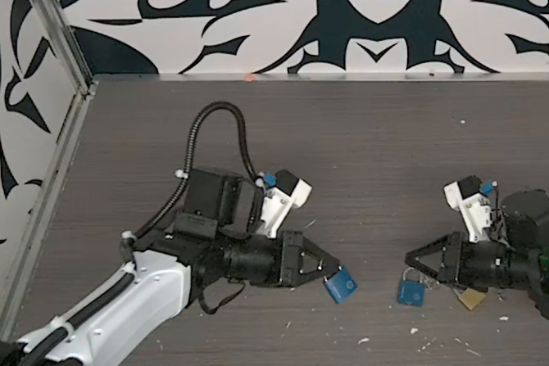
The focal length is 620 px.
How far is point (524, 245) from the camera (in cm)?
71.7
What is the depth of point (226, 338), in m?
0.910
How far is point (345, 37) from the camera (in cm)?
121.6
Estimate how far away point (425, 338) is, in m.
0.907
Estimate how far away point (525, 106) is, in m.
1.243
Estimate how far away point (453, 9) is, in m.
1.167
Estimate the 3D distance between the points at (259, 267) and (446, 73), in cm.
68.9
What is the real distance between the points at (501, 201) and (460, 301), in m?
0.269
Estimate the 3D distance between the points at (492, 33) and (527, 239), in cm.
60.2
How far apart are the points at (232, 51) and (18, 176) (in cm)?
44.5
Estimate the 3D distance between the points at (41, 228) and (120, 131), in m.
0.237
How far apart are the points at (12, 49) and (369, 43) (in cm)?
63.8
